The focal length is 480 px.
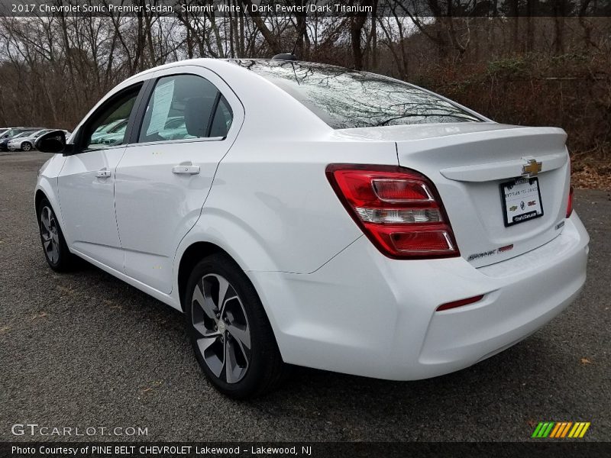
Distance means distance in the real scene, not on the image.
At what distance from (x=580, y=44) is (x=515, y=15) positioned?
1068cm

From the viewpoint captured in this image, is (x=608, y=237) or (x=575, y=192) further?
(x=575, y=192)

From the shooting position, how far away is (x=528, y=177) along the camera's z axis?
80.0 inches

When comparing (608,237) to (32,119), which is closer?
(608,237)

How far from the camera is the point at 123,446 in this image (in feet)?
6.65

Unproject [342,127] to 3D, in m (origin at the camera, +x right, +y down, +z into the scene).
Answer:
(0.16, -0.44, 2.06)

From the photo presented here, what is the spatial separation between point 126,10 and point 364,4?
1828 centimetres

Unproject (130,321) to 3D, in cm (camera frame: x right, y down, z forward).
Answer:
(-119, 63, 323)

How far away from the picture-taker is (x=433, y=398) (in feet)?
7.54

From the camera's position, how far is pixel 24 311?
343 centimetres

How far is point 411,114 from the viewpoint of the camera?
2410mm

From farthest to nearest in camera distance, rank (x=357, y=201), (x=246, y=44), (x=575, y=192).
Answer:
(x=246, y=44) → (x=575, y=192) → (x=357, y=201)

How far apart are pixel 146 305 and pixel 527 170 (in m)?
2.72

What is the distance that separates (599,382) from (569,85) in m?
9.58

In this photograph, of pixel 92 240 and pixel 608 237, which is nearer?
pixel 92 240

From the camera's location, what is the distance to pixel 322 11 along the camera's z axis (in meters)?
16.1

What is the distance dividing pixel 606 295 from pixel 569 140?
25.5ft

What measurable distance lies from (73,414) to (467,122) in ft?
7.87

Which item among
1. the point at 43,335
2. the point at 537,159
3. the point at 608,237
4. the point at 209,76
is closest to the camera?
the point at 537,159

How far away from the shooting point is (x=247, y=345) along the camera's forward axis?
7.05 ft

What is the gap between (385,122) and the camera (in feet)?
7.30

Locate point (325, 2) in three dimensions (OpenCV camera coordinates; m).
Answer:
(0.68, -7.56, 15.91)

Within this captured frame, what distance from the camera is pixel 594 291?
3.59 meters
